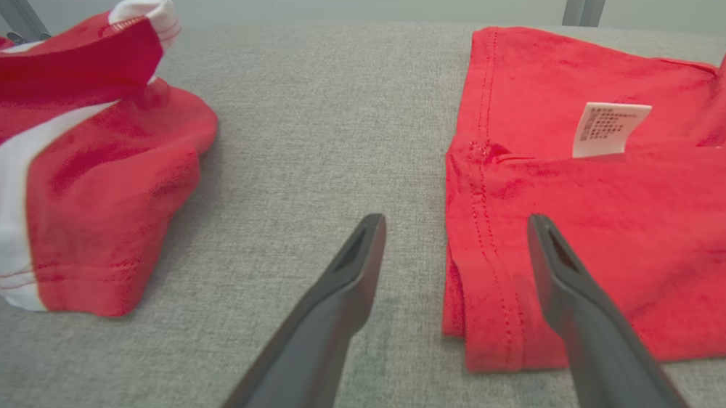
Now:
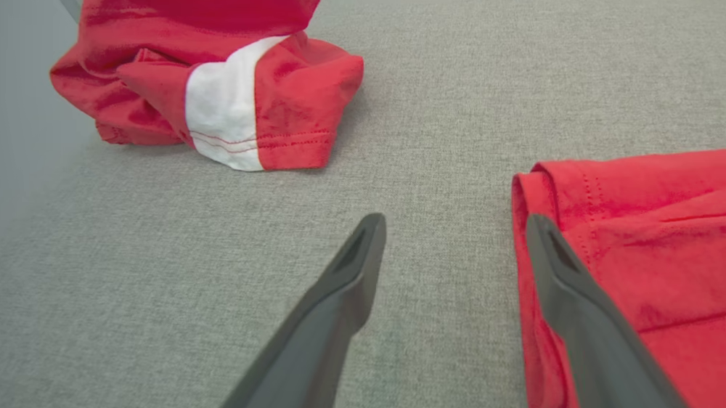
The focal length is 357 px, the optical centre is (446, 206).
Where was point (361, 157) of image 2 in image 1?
[191, 291]
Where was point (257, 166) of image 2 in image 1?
[39, 306]
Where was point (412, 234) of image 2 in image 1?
out of view
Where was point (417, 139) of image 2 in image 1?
[276, 261]
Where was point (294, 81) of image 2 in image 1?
[84, 189]
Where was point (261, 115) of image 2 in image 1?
[38, 238]
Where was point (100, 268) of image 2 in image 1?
out of view
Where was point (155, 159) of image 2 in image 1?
out of view
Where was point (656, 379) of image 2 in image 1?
on the gripper
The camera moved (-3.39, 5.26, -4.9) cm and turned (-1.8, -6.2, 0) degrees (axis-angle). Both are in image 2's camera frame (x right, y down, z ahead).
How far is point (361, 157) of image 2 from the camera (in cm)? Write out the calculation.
Same point in image 1: (191, 291)
Lens distortion: small
Corrected for the turn = (191, 291) rotated by (1.8, 6.2, 0) degrees = (247, 274)
Shift in y = 274 - 157 = 117 px
Pixels from centre = 274 - 206 = 68 px
Depth = (focal length × move down - pixels from centre × move ahead) / shift = (357 × 5.26 - 68 × (-4.9)) / 117 = (1877.82 - (-333.2)) / 117 = 2211.02 / 117 = 18.9 cm
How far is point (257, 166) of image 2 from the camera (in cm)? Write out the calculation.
Same point in image 1: (39, 306)
Lens distortion: too large to triangulate
Depth by eye ≈ 18.3 cm
